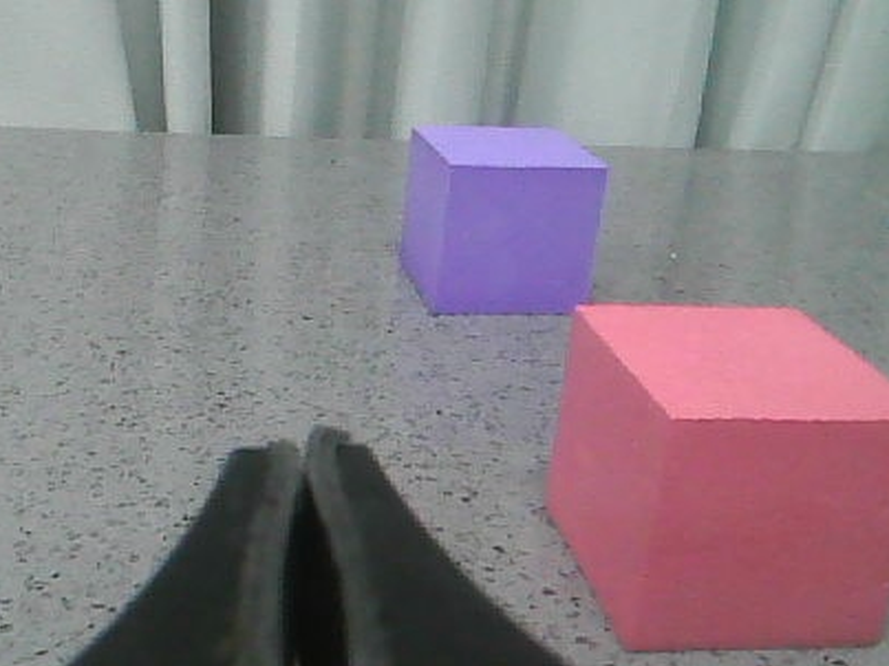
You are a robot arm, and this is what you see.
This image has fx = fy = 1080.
Please report the distance between the lens and the purple cube located at (504, 203). Report lengths in centimetres.
Answer: ~39.9 cm.
Would the purple cube located at (504, 203) make it through a 3.4 cm-wide passage? Answer yes or no.
Answer: No.
What's the z-distance of the pink-red cube located at (740, 468) from the camera in centimetres?
Answer: ~22.6 cm.
